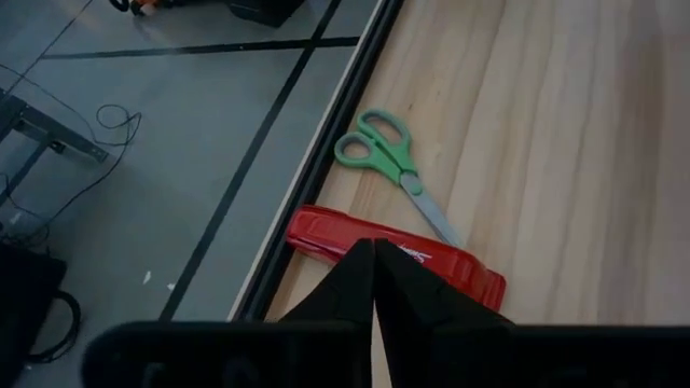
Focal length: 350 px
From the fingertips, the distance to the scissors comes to 24cm.
